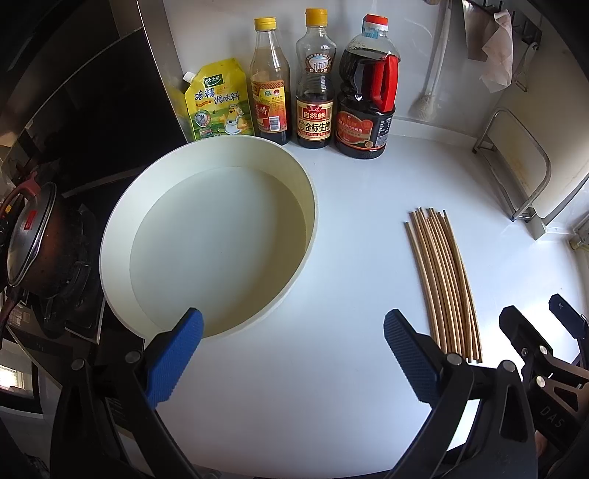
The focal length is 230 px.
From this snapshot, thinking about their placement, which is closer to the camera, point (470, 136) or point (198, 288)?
point (198, 288)

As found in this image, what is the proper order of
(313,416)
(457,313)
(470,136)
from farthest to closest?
1. (470,136)
2. (457,313)
3. (313,416)

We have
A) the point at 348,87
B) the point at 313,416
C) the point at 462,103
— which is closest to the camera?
the point at 313,416

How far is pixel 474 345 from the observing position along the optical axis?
0.696 feet

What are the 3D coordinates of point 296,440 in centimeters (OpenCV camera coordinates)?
(0.3, 21.6, 18.3)

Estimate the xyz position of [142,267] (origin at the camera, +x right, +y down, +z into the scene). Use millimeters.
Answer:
(-213, 29, 264)

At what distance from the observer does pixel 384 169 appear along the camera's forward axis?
36.1cm

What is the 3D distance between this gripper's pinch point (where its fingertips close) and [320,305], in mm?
137

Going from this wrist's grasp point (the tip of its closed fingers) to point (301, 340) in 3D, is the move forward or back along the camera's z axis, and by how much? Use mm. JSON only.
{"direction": "forward", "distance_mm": 110}

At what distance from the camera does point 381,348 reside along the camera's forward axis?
231 mm

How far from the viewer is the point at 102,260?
21.1cm

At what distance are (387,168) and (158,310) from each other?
42.2 cm

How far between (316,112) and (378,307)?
0.304 m

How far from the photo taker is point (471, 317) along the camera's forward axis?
230mm

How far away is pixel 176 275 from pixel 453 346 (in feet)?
1.196

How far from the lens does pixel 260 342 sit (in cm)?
24.1

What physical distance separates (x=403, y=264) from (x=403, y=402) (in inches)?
7.12

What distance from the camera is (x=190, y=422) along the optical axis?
0.190 meters

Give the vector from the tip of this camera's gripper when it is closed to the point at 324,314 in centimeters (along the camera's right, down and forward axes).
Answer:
(3.6, 4.4, 12.4)

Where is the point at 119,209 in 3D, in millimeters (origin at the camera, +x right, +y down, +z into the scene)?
(-255, -54, 254)

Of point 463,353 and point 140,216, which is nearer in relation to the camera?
point 463,353

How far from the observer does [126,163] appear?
0.378 meters

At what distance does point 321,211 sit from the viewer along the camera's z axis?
323mm

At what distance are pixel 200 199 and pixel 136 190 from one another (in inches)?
4.29

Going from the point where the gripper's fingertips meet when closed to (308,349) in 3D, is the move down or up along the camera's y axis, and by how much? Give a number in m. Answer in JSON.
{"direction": "down", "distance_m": 0.081}

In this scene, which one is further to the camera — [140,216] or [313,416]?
[140,216]

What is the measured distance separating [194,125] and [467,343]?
23.19 inches
